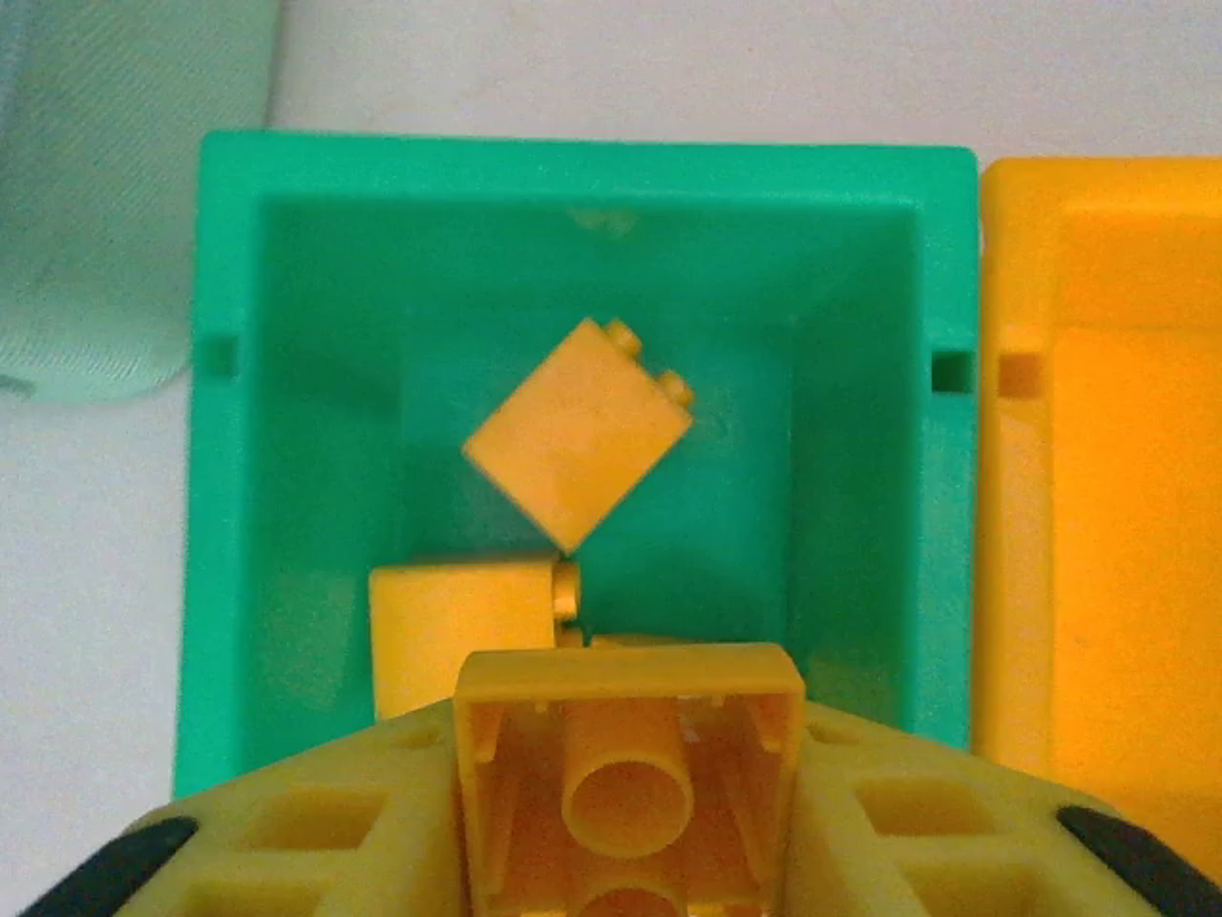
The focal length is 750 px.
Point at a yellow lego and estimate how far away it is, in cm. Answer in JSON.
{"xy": [625, 774], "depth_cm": 7.9}
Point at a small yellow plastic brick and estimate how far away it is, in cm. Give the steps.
Location: (587, 425)
Edge pixels: (515, 501), (642, 368)
Apparent size = sqrt((642 - 515)**2 + (501 - 368)**2) = 184 px
Real size ~ 3.8 cm
Distance = focal length * real size / apparent size = 750 * 3.8 / 184 = 15.5 cm
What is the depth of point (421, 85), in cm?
19.2
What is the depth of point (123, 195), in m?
0.15
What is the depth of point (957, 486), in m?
0.11
